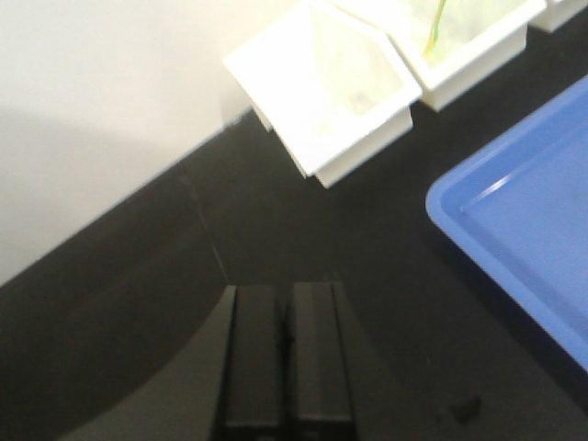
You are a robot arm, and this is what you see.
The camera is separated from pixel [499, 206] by 16.8 inches.
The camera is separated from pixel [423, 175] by 19.2 inches.
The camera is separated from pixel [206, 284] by 20.8 inches.
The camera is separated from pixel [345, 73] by 22.5 inches.
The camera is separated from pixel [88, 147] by 27.2 inches.
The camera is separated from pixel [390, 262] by 17.3 inches.
